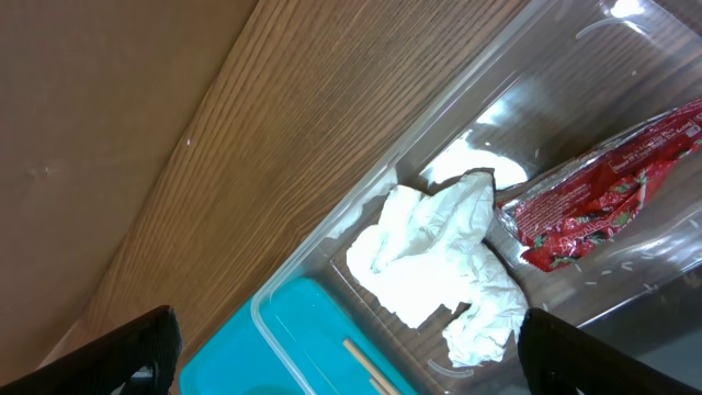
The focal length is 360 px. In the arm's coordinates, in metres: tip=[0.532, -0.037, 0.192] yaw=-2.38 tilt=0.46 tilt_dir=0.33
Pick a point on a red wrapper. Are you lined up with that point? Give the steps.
Red wrapper: at (586, 199)
Where the gripper would land: (450, 192)
Offset right in the image ≈ 0.080 m
Offset up in the image ≈ 0.007 m
Image right, in the arm's axes = (cos(yaw), sin(yaw)) = (cos(-2.38), sin(-2.38)) = (-0.724, -0.690)
Image up, in the arm's axes = (-sin(yaw), cos(yaw)) = (0.690, -0.724)
Move = offset right × image right + offset up × image up = 0.080 × (-0.724, -0.690) + 0.007 × (0.690, -0.724) = (-0.053, -0.060) m
Goal = tip + move = (0.532, -0.037) + (-0.053, -0.060) = (0.479, -0.097) m
Distance to move = √((-0.053)² + (-0.060)²) = 0.080 m
Lined up (within 0.02 m)? 0.080 ≥ 0.02, so no
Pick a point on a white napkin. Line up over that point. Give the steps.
White napkin: at (420, 261)
Where the gripper would land: (450, 192)
Offset right in the image ≈ -0.016 m
Offset up in the image ≈ -0.052 m
Image right, in the arm's axes = (cos(yaw), sin(yaw)) = (cos(-2.38), sin(-2.38)) = (-0.724, -0.690)
Image up, in the arm's axes = (-sin(yaw), cos(yaw)) = (0.690, -0.724)
Move = offset right × image right + offset up × image up = -0.016 × (-0.724, -0.690) + (-0.052) × (0.690, -0.724) = (-0.024, 0.049) m
Goal = tip + move = (0.532, -0.037) + (-0.024, 0.049) = (0.508, 0.012) m
Distance to move = √((-0.024)² + 0.049²) = 0.055 m
Lined up before moving (within 0.02 m)? 0.055 ≥ 0.02, so no
